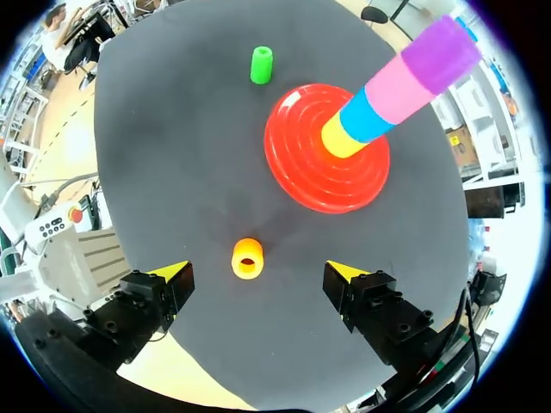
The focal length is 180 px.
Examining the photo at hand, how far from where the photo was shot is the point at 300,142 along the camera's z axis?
7.39 inches

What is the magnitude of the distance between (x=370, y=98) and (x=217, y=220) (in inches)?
7.51

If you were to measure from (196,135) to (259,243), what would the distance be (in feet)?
0.495

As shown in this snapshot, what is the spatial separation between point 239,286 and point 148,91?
313 millimetres

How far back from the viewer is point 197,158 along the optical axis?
0.667ft

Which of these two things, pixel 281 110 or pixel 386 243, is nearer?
pixel 281 110

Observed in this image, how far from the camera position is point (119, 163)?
19.6 centimetres

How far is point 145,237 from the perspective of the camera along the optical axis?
0.637 ft

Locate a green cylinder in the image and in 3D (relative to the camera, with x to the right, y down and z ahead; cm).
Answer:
[260, 64], at (-0.5, -16.5, 17.6)

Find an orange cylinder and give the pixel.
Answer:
[247,259]

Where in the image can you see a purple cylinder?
(439, 53)

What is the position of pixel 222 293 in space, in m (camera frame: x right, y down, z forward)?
(-0.051, 0.113, 0.196)

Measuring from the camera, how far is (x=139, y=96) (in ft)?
0.661

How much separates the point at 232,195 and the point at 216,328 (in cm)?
17.8

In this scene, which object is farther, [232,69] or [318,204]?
[232,69]

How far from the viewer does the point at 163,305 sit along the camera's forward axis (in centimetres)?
6.2

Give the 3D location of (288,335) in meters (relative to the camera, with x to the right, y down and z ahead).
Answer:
(0.033, 0.184, 0.197)

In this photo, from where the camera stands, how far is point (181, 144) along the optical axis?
0.665ft

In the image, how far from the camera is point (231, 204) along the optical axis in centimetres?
20.3
